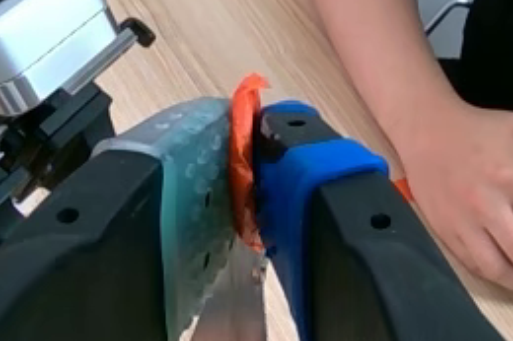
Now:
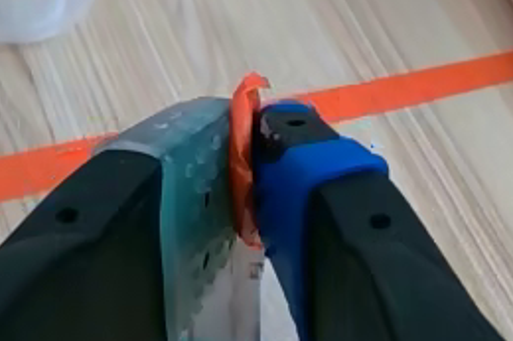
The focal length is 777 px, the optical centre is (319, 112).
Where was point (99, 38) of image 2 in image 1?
hidden
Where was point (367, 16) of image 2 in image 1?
hidden
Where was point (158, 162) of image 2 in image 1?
on the gripper
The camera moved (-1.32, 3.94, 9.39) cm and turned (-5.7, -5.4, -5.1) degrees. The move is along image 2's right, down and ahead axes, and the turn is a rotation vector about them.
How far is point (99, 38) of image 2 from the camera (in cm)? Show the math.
Same point in image 1: hidden, so can't triangulate
Estimated depth: about 36.8 cm
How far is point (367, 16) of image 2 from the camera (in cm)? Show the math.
Same point in image 1: hidden, so can't triangulate
Estimated depth: about 44.3 cm
